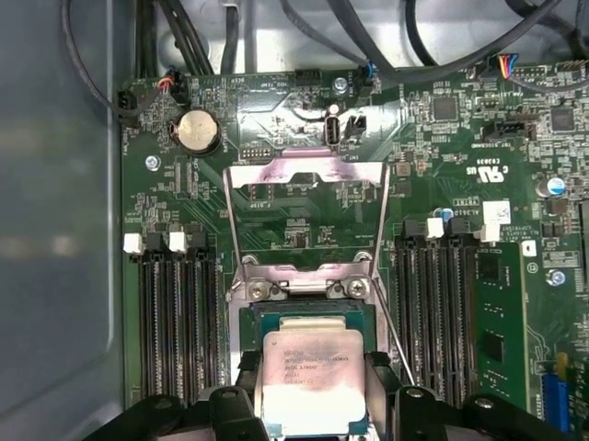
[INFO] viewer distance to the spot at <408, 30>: 18.9 centimeters
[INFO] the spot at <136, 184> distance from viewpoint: 18.1 centimeters
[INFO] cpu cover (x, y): <309, 164>
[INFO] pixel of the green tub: No green tub in this image
